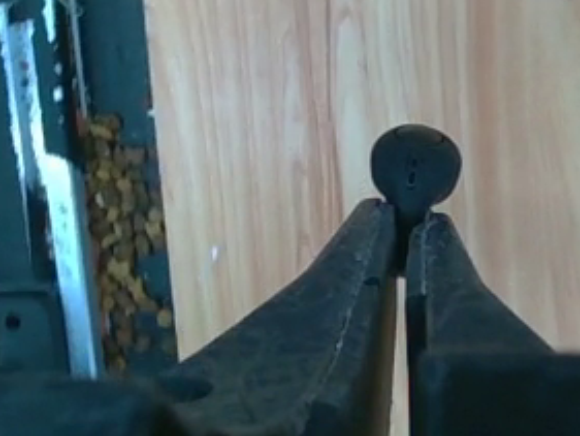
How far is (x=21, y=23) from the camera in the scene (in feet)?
1.137

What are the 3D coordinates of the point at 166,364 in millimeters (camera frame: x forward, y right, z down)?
(390, -49, 60)

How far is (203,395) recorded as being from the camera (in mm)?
78

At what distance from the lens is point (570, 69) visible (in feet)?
1.029

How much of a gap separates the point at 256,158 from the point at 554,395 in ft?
1.026

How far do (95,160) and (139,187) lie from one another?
0.020 metres

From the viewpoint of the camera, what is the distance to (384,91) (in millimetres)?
328

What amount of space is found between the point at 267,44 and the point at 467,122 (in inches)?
3.16

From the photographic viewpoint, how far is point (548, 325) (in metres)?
0.343

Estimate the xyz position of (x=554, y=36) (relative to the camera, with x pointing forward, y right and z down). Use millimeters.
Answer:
(311, 97, -66)

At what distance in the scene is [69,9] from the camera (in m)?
0.351

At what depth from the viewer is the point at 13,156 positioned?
36.1 cm

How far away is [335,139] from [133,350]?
128 millimetres

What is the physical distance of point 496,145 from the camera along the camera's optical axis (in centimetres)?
32.7

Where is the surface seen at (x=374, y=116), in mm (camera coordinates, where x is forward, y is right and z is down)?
(332, 33, -38)

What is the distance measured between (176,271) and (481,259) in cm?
11.9

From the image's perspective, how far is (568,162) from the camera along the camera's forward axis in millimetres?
324

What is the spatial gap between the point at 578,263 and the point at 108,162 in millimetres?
191
